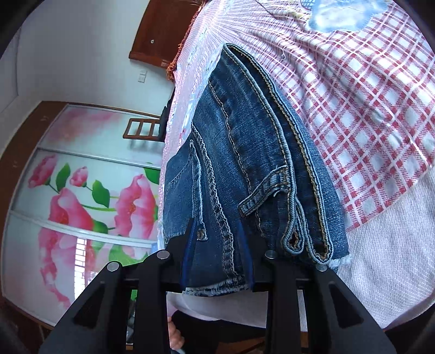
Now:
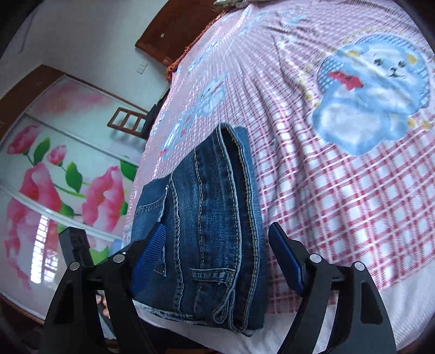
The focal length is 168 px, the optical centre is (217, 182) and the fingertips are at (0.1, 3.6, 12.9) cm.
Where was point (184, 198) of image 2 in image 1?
[209, 133]
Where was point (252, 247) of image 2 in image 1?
[293, 135]
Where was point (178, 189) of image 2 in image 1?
[202, 130]
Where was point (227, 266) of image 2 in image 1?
[276, 166]
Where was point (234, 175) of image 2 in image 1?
[250, 71]
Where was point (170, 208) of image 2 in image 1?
[199, 157]
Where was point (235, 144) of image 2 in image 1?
[245, 57]
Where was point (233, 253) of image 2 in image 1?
[276, 146]
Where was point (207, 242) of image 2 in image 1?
[246, 155]
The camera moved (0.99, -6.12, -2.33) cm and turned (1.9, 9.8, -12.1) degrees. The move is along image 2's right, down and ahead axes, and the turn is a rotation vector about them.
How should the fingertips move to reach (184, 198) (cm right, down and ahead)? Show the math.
In image 1: (209, 133)
Lens distortion: small
With the camera's turn undone = (209, 133) rotated by (-1.9, -9.8, 12.1) degrees = (190, 135)
Disparity in y = 135 − 198 = -63 px
Pixels from centre = 135 − 182 = -47 px
Depth = (focal length × move down − pixels from centre × move ahead) / disparity = (168 × (-6.12) − (-47) × (-2.33)) / (-63) = (-1028.16 − 109.51) / (-63) = -1137.67 / (-63) = 18.1 cm
Right of the camera = (x − centre x) × depth / focal length = (184 − 217) × 18.1 / 168 = -3.6 cm
Down from the camera = (y − centre y) × depth / focal length = (198 − 182) × 18.1 / 168 = 1.7 cm
Offset = (right, down, depth) − fingertips = (-3.6, 1.7, 18.1) − (0.1, 3.6, 12.9) = (-3.7, -1.9, 5.2) cm
Between the fingers? no
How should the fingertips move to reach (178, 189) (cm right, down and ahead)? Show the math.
In image 1: (202, 130)
Lens distortion: small
With the camera's turn undone = (202, 130) rotated by (-1.9, -9.8, 12.1) degrees = (184, 130)
Disparity in y = 130 − 189 = -59 px
Pixels from centre = 130 − 182 = -52 px
Depth = (focal length × move down − pixels from centre × move ahead) / disparity = (168 × (-6.12) − (-52) × (-2.33)) / (-59) = (-1028.16 − 121.16) / (-59) = -1149.32 / (-59) = 19.5 cm
Right of the camera = (x − centre x) × depth / focal length = (178 − 217) × 19.5 / 168 = -4.5 cm
Down from the camera = (y − centre y) × depth / focal length = (189 − 182) × 19.5 / 168 = 0.8 cm
Offset = (right, down, depth) − fingertips = (-4.5, 0.8, 19.5) − (0.1, 3.6, 12.9) = (-4.6, -2.8, 6.6) cm
Between the fingers? no
